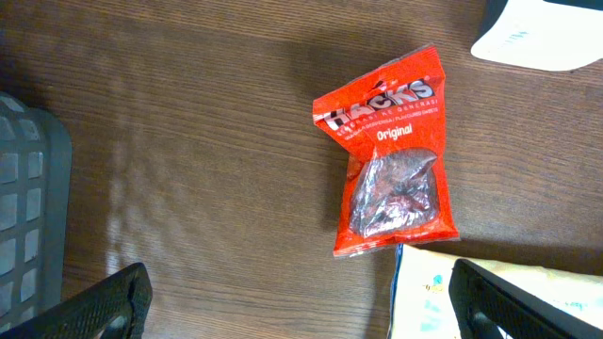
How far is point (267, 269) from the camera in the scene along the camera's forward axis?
0.300m

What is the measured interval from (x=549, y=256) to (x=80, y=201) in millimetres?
454

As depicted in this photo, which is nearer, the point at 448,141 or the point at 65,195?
the point at 448,141

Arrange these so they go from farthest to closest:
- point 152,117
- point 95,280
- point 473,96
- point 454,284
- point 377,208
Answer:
point 95,280, point 152,117, point 473,96, point 377,208, point 454,284

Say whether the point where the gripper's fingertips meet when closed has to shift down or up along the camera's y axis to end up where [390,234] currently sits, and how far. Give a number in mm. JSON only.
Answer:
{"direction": "down", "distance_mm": 20}

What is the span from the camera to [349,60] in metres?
0.271

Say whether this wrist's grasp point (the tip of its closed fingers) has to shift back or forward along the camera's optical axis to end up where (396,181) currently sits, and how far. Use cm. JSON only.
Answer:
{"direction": "forward", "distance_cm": 14.1}

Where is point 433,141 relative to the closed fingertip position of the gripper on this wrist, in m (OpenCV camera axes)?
(0.103, -0.056, 0.141)

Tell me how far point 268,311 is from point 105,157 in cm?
22.1

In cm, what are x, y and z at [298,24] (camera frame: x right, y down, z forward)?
(-0.4, -12.9, 27.1)

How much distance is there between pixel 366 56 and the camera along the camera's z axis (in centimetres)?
27.0

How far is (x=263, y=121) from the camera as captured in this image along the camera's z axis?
0.927 feet

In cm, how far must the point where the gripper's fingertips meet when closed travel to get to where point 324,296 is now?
22.4

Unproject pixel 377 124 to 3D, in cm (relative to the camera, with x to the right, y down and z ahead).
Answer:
(5.5, -3.3, 22.2)

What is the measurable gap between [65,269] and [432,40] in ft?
1.386

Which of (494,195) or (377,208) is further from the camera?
(494,195)

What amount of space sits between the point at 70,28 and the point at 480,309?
14.75 inches

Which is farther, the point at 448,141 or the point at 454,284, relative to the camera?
the point at 448,141

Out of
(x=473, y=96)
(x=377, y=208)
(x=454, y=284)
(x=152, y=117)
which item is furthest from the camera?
(x=152, y=117)

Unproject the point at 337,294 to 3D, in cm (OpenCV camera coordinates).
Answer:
(3.5, 12.1, 29.8)

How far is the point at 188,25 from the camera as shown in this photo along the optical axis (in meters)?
0.277

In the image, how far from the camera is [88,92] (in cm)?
29.0

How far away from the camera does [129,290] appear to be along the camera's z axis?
8.3cm

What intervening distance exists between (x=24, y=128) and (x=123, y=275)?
24.4 cm

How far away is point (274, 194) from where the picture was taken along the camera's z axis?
29.0 cm

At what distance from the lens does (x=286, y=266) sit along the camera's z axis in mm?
298

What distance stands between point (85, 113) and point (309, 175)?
8.83 inches
